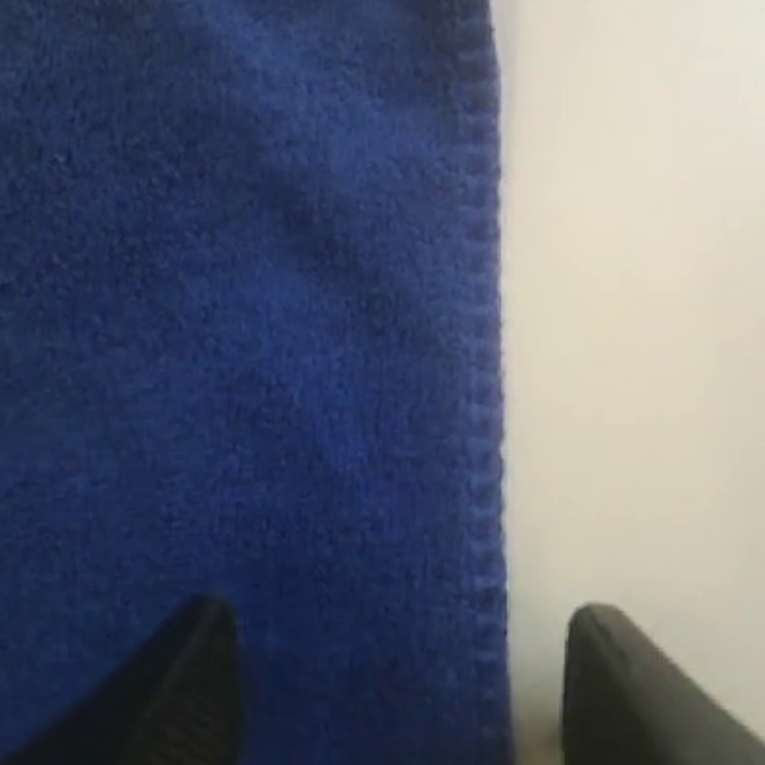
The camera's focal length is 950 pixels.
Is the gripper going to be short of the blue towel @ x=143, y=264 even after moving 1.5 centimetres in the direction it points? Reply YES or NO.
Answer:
YES
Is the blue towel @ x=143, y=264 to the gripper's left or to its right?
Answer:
Left.
